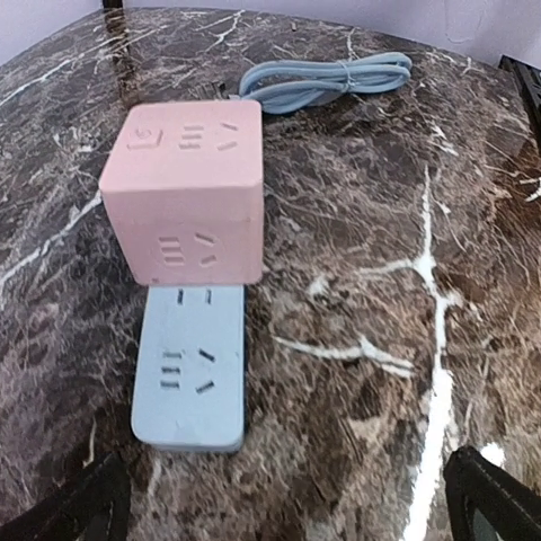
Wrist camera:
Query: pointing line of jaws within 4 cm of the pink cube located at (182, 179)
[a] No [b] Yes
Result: [a]
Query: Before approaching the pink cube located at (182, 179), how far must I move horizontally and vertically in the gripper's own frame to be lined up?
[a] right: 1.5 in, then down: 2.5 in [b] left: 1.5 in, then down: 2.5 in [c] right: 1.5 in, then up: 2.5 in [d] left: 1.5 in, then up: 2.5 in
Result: [d]
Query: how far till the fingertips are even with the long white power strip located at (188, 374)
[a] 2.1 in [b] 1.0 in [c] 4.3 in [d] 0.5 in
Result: [a]
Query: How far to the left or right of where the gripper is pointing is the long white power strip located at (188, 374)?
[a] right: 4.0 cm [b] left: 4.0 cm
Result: [b]
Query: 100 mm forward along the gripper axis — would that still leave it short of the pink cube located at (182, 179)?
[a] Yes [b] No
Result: [b]
